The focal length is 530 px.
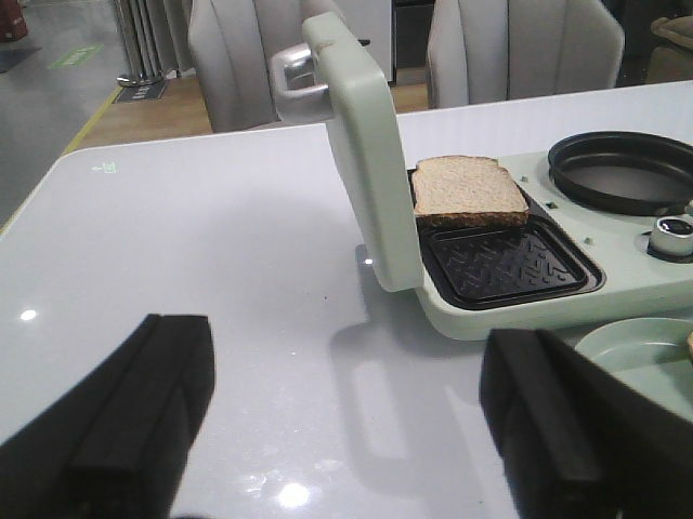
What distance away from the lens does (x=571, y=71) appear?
132.4cm

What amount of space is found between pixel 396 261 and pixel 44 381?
0.321 metres

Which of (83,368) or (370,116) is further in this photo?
(83,368)

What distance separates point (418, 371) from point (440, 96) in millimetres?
979

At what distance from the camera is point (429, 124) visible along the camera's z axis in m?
0.880

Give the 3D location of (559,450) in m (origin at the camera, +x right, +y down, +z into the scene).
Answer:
(0.030, 0.031, 0.076)

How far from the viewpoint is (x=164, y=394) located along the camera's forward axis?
82 mm

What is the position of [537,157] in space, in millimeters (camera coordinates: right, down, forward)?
(220, -91, 618)

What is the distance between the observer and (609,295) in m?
0.417

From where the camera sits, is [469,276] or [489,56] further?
[489,56]

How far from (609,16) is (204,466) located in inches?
51.54

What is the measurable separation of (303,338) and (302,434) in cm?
9.8

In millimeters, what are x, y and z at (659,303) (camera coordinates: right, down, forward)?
(253, 55, 434)

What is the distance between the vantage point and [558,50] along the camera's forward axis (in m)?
1.327

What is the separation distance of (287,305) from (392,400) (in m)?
0.151

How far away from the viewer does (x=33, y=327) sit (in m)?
0.513

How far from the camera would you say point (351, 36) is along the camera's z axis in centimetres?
39.9

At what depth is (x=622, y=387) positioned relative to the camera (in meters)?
0.081

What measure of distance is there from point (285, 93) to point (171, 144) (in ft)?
1.897

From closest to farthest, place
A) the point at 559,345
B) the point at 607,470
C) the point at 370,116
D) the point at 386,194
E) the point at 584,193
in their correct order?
the point at 607,470, the point at 559,345, the point at 370,116, the point at 386,194, the point at 584,193

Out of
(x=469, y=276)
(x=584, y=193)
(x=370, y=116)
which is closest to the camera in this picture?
(x=370, y=116)

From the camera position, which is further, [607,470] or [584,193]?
[584,193]

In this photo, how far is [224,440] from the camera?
0.393m
